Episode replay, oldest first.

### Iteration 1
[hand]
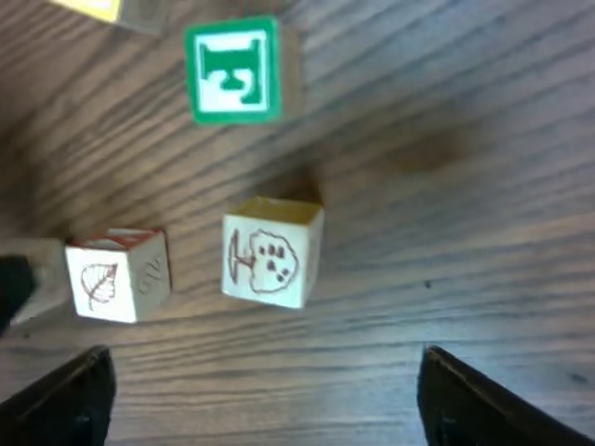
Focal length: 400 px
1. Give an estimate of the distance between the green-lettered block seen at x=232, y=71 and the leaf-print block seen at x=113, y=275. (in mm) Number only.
90
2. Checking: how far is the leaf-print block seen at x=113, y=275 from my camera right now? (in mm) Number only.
151
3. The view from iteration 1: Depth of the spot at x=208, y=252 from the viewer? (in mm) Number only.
173
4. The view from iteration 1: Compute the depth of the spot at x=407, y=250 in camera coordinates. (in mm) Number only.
154

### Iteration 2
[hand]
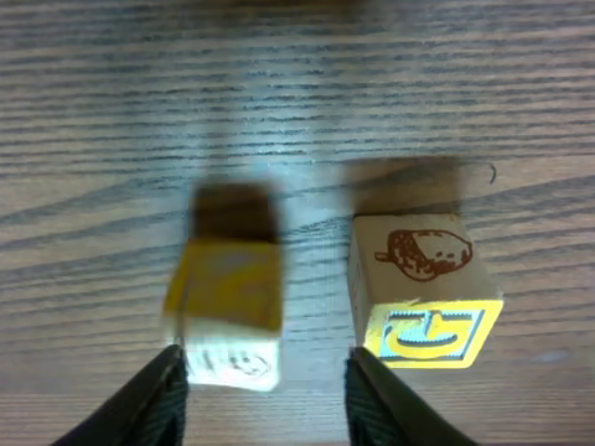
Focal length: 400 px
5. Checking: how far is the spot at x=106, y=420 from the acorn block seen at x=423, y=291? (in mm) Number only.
70

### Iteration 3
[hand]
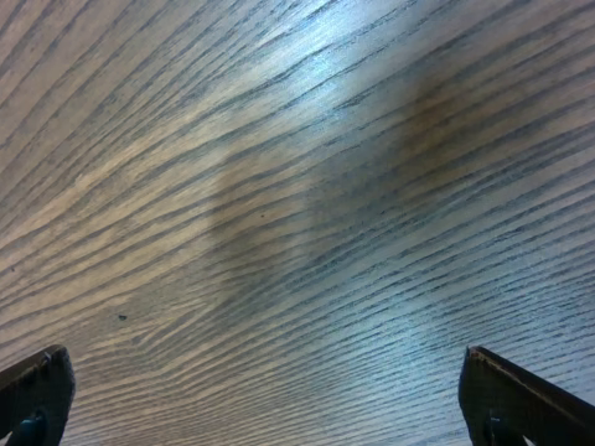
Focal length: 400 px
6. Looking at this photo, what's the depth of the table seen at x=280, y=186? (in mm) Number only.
143
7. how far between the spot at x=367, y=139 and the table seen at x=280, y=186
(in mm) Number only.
34
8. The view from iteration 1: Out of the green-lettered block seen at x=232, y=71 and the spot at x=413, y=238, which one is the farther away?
spot at x=413, y=238

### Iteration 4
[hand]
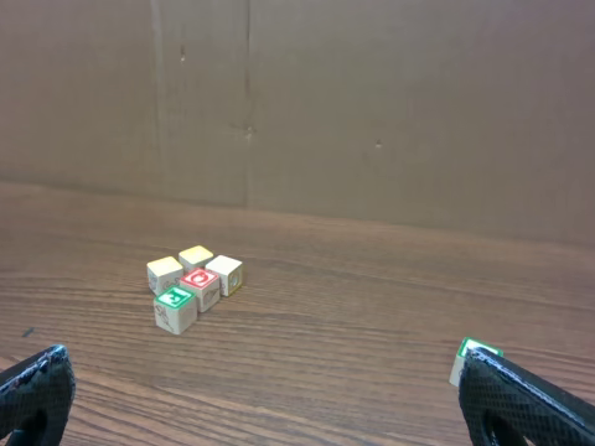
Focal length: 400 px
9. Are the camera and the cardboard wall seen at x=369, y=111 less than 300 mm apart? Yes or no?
no
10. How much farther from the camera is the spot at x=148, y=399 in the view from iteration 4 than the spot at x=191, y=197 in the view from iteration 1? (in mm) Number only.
135
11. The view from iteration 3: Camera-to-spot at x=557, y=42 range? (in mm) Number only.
114
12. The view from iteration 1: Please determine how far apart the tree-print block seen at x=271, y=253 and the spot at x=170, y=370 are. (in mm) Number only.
106
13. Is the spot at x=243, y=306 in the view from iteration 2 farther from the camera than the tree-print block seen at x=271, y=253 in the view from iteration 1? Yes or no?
no
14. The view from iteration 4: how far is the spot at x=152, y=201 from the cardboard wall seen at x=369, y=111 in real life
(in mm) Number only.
371
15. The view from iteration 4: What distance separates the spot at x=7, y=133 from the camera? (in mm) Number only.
686
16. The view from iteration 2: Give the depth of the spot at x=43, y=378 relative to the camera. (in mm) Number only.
172
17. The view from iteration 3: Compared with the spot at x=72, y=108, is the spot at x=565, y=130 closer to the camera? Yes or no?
yes
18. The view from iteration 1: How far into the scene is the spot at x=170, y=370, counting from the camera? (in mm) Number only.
197
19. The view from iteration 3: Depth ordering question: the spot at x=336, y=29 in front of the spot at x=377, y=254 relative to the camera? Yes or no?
yes
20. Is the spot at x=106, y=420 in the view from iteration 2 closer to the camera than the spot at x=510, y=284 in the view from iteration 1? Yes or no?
yes
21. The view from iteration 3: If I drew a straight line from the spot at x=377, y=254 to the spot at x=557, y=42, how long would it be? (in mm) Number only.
80
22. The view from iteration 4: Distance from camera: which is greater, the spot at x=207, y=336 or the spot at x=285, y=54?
spot at x=285, y=54
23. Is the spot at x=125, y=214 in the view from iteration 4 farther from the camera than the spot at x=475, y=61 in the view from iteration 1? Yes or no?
yes
